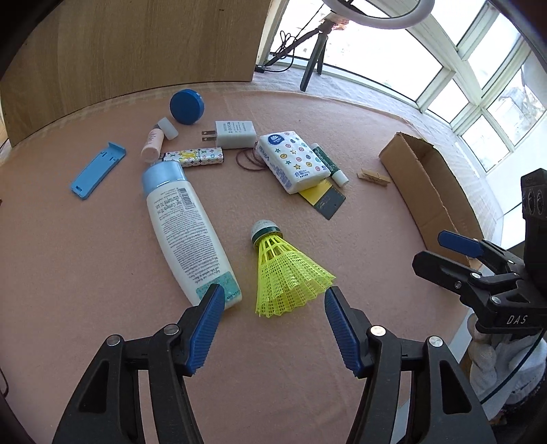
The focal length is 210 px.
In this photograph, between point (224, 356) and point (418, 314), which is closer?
point (224, 356)

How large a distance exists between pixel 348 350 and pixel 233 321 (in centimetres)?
10.9

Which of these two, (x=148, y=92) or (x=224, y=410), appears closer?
(x=224, y=410)

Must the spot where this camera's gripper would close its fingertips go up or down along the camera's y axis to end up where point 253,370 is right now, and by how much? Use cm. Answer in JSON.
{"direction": "down", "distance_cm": 7.7}

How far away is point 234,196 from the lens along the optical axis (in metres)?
0.210

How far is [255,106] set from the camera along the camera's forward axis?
0.969 feet

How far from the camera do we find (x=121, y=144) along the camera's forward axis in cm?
19.7

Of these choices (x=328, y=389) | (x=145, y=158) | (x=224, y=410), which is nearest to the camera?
(x=224, y=410)

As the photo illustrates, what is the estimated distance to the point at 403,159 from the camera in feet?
0.914

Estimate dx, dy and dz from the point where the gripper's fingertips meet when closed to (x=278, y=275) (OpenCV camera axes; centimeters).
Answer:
(0.3, -0.3, 2.3)

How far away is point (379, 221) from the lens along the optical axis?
258 millimetres

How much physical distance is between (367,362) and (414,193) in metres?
0.305

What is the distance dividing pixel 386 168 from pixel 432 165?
0.539ft

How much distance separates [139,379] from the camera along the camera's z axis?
0.112 metres

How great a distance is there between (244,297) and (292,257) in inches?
2.08

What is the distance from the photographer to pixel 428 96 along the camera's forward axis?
67.1cm

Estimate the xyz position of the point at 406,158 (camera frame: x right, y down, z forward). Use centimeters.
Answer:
(21.0, -11.8, 27.2)

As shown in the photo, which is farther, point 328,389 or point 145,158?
point 145,158

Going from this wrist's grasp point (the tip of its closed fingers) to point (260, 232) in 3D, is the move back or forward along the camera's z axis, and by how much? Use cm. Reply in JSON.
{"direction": "forward", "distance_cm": 4.9}

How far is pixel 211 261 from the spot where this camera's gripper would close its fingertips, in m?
0.053

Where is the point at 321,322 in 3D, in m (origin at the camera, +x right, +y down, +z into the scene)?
(0.043, 0.083, 0.178)

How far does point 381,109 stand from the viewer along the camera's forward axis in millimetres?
497

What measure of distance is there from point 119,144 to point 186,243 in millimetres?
186

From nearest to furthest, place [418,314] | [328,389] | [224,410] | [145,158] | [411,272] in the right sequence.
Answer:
[224,410] < [328,389] < [145,158] < [418,314] < [411,272]

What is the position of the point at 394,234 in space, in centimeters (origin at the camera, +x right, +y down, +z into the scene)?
(16.4, 0.3, 25.6)

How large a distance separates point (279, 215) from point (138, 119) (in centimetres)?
24.9

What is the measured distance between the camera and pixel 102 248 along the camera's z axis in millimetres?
146
